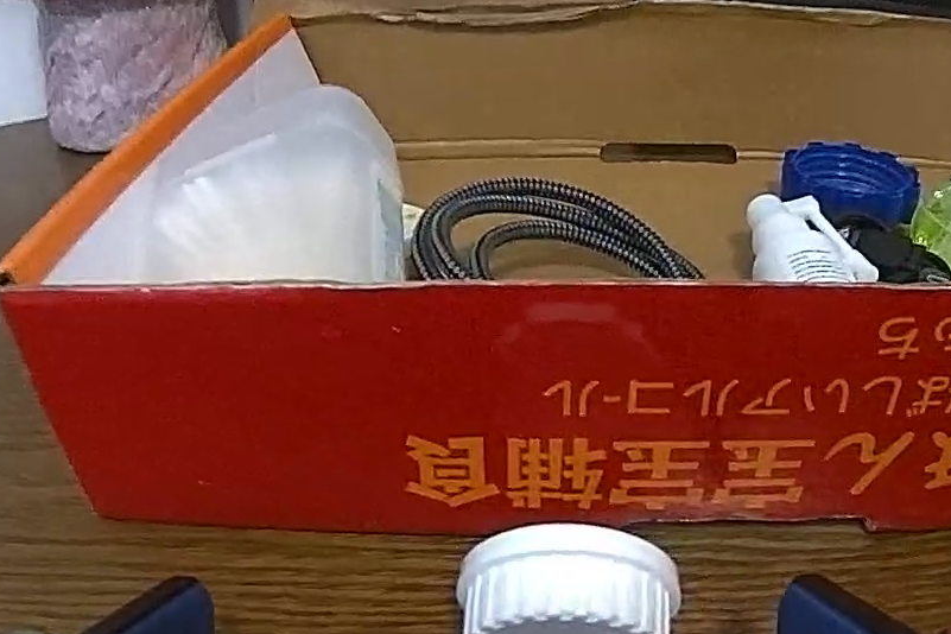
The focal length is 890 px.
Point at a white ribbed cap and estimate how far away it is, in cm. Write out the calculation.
Position in the image: (569, 625)
Edges: (458, 609), (678, 609)
Apparent size = 678 − 458 = 220 px
True size ≈ 3.8 cm
Depth = focal length × true size / apparent size = 890 × 3.8 / 220 = 15.4 cm
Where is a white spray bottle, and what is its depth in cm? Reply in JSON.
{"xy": [800, 251], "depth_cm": 24.3}
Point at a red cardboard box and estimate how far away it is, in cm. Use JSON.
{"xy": [290, 429], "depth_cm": 18.0}
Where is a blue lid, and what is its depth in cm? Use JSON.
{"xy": [848, 179], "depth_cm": 29.8}
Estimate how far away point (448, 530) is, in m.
0.197
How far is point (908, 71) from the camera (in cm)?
33.7
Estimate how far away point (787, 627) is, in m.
0.133
